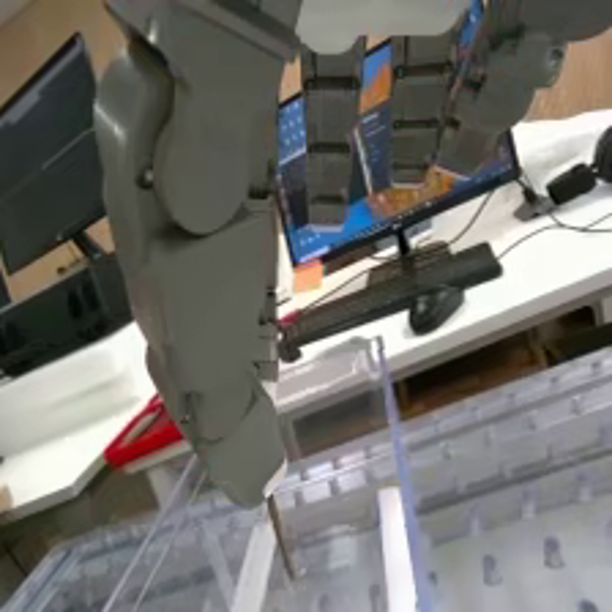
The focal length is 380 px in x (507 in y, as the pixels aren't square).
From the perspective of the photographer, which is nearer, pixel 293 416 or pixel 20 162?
pixel 293 416

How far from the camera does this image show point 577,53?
2.101m

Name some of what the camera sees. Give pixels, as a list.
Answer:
- clear container (392,427)

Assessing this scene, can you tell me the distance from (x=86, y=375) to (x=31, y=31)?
113.09 inches

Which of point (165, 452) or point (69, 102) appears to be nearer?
point (165, 452)

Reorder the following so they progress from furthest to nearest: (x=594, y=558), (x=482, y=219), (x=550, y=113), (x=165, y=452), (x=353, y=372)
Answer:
(x=550, y=113) → (x=482, y=219) → (x=165, y=452) → (x=353, y=372) → (x=594, y=558)

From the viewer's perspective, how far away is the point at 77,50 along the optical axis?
91.9 cm

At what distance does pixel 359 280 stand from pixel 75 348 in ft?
2.445

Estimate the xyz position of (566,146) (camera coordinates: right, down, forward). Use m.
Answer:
(0.595, -0.277, 0.859)

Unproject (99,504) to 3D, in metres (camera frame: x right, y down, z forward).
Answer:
(-0.361, 0.258, 0.637)

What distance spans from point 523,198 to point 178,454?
3.149 feet

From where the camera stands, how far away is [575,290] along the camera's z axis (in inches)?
19.96

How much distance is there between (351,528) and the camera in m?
0.212

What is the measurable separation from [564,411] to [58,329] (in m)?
1.059

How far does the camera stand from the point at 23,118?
102.0cm

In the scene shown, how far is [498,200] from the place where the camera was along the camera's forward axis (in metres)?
1.088

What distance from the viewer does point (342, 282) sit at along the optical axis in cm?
109.3

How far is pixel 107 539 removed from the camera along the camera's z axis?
0.963 feet
